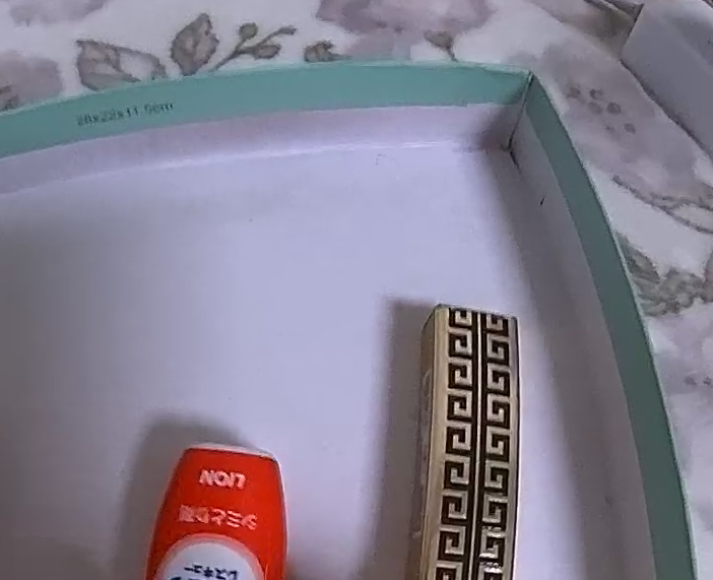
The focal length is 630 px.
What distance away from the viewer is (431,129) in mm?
185

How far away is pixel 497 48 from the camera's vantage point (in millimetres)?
222

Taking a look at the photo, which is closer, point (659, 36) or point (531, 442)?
point (531, 442)

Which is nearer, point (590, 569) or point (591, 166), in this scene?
point (590, 569)

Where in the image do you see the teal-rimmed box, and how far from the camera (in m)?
[614, 297], 0.143 m

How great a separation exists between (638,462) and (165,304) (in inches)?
4.81

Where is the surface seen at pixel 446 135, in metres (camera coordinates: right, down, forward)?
(0.029, -0.048, 0.187)

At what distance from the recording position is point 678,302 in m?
0.18

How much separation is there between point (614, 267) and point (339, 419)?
7.7 centimetres

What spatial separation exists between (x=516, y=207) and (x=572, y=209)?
0.075 ft

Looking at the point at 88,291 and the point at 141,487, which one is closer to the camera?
the point at 141,487

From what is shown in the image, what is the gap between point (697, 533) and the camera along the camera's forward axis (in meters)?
0.14

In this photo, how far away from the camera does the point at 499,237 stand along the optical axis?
0.574 ft

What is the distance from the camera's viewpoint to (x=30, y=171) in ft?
0.55

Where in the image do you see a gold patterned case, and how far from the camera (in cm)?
(467,490), 12.4 cm

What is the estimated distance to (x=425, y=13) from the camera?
8.96 inches

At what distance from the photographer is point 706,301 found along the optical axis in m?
0.18

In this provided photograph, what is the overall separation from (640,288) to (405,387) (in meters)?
0.08

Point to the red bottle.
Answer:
(213, 571)

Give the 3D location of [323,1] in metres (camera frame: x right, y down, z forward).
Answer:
(-0.006, -0.113, 0.227)
